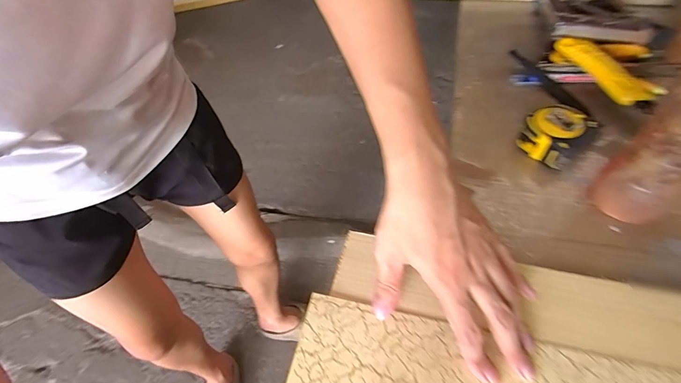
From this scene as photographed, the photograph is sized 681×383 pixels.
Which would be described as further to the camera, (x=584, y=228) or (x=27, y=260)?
(x=27, y=260)

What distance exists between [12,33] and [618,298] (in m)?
0.456

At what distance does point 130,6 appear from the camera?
0.231 meters

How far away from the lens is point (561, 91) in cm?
45.2

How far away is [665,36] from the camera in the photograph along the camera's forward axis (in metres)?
0.432

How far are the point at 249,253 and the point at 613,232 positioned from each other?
0.544m

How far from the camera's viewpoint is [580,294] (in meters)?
0.300

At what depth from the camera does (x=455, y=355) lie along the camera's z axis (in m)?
0.280

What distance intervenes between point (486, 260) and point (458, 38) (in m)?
0.419

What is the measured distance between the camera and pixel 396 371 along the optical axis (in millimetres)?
277

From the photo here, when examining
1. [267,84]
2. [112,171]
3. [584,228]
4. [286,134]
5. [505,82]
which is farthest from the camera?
[267,84]

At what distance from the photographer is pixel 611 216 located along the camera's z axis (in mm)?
343

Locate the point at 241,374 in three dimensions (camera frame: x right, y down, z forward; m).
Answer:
(-0.281, 0.518, 0.986)

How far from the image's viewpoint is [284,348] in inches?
39.84

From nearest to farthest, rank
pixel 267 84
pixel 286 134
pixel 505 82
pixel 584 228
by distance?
pixel 584 228 < pixel 505 82 < pixel 286 134 < pixel 267 84

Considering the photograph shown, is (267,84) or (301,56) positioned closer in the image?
(267,84)

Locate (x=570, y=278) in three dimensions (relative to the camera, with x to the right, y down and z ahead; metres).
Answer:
(0.204, 0.078, 0.309)

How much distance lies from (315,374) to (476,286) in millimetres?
145

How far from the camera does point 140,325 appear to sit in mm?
543

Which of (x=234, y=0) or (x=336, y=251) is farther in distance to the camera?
(x=234, y=0)

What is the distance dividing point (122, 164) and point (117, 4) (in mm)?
253

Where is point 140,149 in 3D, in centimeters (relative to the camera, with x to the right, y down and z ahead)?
(-25.0, -5.2, 43.4)

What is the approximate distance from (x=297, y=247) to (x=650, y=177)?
1.011 metres
